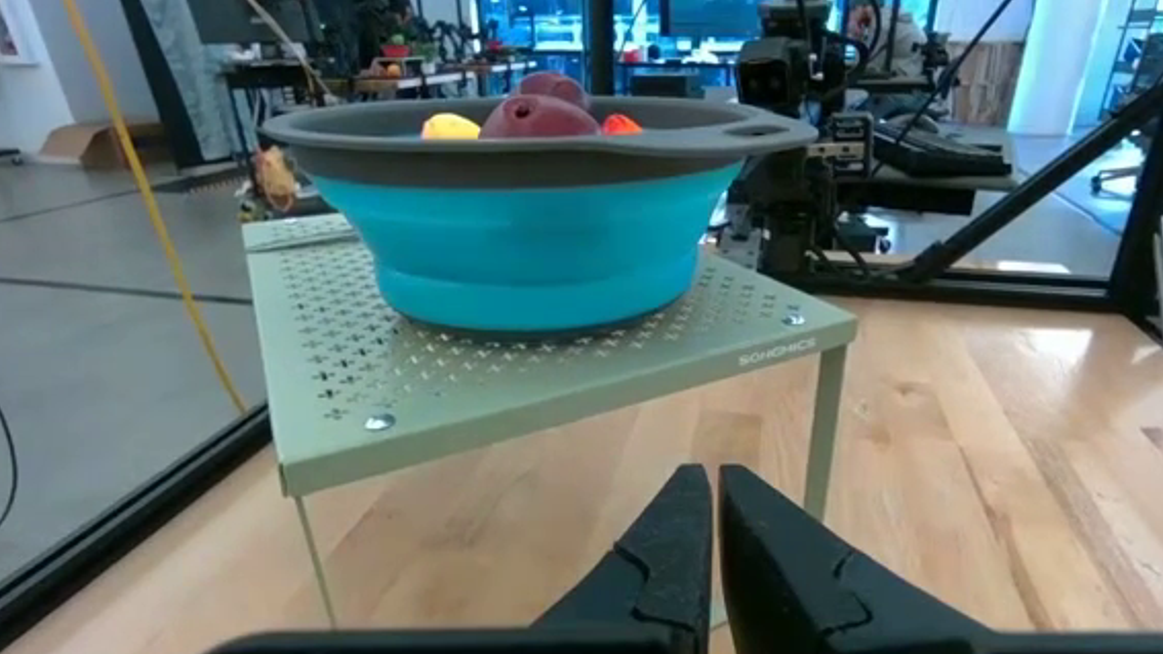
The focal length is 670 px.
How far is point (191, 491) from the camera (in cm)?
41.7
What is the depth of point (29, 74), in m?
4.49
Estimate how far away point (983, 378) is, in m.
0.57
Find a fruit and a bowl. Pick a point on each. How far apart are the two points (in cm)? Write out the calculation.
Fruit: pixel (530, 115), depth ≈ 20.8 cm
Bowl: pixel (530, 234), depth ≈ 21.7 cm
Difference in the image plane ≈ 3.6 cm
Depth difference = 21.7 - 20.8 = 0.9 cm
Total distance = √(difference in the image plane² + depth difference²) = √(3.6² + 0.9²) = 3.7 cm
